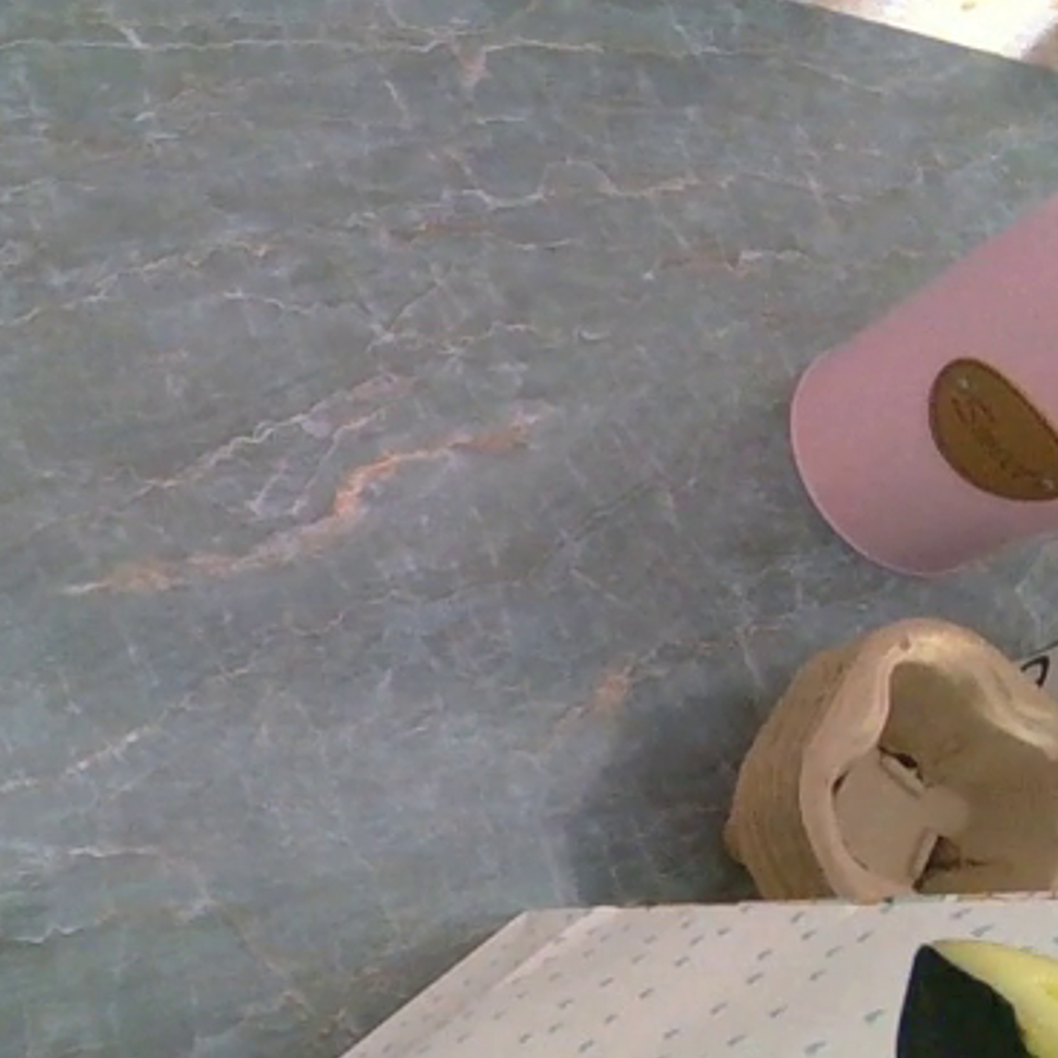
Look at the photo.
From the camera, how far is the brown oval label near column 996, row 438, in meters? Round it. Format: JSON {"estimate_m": 0.37}
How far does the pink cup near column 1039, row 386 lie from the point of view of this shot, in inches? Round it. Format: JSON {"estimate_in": 14}
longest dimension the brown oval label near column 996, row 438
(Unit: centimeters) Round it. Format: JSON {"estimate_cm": 6}
